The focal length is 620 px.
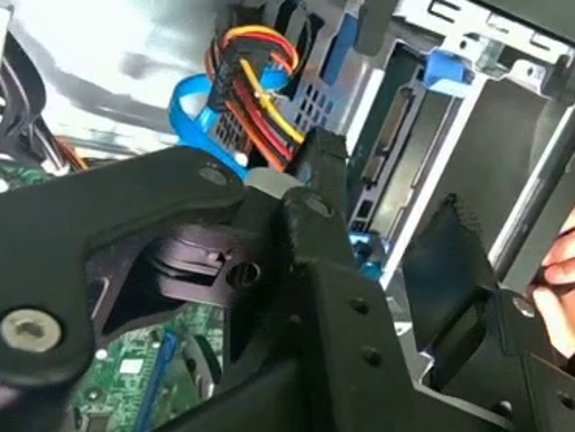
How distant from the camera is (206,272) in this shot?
0.115 meters

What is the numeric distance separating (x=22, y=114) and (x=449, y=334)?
0.523 feet

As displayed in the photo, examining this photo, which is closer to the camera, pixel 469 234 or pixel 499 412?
pixel 499 412

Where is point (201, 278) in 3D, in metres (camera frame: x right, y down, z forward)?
(-0.016, 0.012, 0.116)

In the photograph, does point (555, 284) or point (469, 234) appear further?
point (555, 284)

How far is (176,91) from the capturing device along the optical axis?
207 millimetres

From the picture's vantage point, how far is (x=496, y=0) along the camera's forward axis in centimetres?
18.9

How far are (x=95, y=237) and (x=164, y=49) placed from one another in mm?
269

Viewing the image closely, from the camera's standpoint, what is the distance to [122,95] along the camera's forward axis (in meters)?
0.340

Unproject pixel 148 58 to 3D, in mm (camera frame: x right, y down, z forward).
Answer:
(-72, -83, 335)

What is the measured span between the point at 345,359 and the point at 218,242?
1.62 inches

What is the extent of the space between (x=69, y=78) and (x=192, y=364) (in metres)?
0.177

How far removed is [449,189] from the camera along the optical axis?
313mm

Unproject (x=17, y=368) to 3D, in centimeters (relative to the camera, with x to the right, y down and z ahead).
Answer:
(-2.7, 1.5, 6.3)

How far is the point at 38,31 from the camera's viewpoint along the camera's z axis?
1.017 ft

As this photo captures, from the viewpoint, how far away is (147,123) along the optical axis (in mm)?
353

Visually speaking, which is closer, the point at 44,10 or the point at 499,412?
the point at 499,412

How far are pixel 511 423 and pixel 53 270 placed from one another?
0.068 metres

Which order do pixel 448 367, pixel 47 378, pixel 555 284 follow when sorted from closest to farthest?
pixel 47 378, pixel 448 367, pixel 555 284

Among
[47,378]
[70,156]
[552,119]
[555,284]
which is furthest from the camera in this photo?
[555,284]

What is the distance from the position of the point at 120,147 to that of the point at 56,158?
92 millimetres

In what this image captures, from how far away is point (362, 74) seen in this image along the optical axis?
0.223 m

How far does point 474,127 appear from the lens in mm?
300
